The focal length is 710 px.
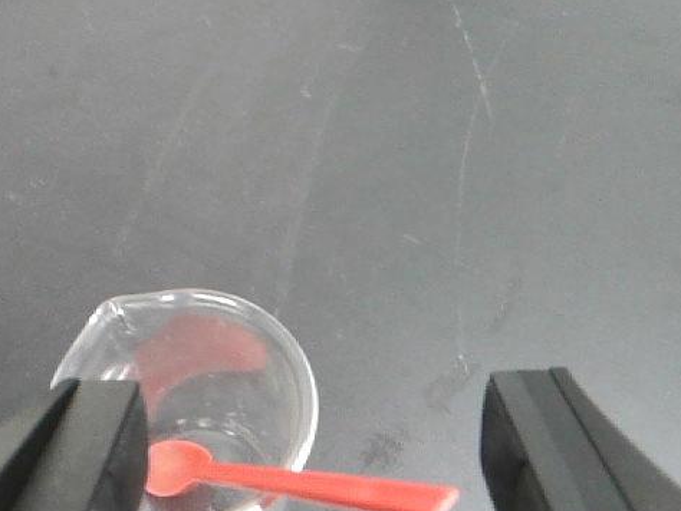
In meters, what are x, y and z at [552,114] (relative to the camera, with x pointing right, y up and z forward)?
(0.099, 0.067, 0.335)

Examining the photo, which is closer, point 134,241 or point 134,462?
point 134,462

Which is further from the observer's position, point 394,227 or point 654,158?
point 654,158

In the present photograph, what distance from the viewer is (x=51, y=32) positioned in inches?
13.18

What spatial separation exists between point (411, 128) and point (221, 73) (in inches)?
3.64

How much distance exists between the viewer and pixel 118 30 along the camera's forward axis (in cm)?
34.0

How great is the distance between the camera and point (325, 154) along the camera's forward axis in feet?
1.004

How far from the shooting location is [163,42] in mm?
338

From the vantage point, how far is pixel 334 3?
368 millimetres

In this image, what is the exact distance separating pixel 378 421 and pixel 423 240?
79 millimetres

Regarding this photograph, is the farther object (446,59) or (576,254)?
(446,59)

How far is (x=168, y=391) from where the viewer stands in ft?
0.729

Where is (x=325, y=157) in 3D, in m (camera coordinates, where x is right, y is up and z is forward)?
(-0.006, 0.043, 0.306)

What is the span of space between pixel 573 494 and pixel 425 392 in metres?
0.168

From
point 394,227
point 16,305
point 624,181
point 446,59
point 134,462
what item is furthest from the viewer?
point 446,59

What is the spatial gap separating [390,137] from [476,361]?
111 millimetres

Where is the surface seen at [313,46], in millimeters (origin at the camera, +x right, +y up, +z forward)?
(-13, 103, 347)

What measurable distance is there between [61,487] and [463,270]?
0.212m

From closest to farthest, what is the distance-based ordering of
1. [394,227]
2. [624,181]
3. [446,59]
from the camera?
[394,227] < [624,181] < [446,59]

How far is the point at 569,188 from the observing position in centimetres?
31.0

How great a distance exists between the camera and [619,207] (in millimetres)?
306

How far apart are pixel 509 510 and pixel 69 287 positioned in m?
0.201

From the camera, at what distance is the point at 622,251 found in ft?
0.962
